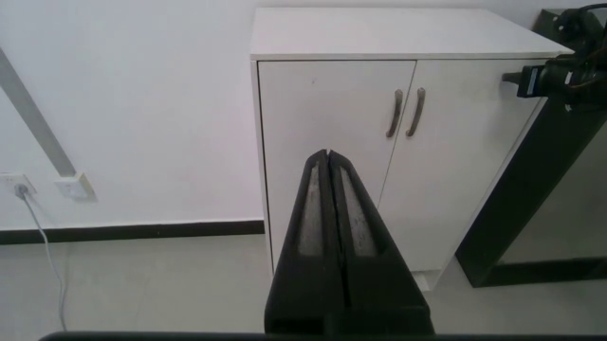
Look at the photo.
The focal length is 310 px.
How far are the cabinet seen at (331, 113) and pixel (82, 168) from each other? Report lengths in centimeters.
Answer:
70.5 centimeters.
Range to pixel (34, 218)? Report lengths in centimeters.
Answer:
89.4 centimeters.
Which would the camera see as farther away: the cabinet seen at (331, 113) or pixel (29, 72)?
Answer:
Pixel (29, 72).
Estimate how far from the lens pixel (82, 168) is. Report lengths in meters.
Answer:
0.799 meters.
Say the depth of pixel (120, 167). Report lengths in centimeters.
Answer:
80.8 centimeters.
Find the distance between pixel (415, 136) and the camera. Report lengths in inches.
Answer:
20.3 inches.
